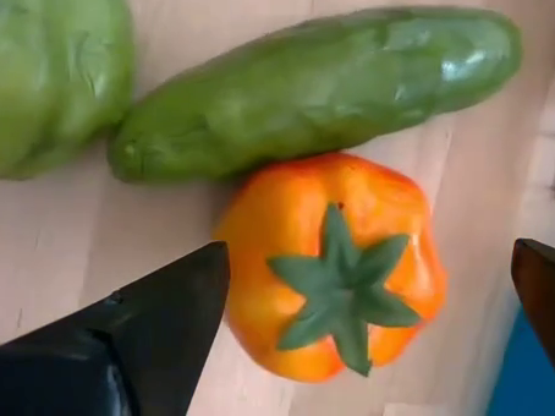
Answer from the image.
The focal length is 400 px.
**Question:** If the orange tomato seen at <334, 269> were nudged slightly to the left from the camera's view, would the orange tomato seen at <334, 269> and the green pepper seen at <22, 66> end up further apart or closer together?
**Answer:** closer together

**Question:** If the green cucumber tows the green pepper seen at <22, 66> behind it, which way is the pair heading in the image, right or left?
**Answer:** right

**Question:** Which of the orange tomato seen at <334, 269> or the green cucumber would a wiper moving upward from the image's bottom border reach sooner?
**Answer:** the orange tomato

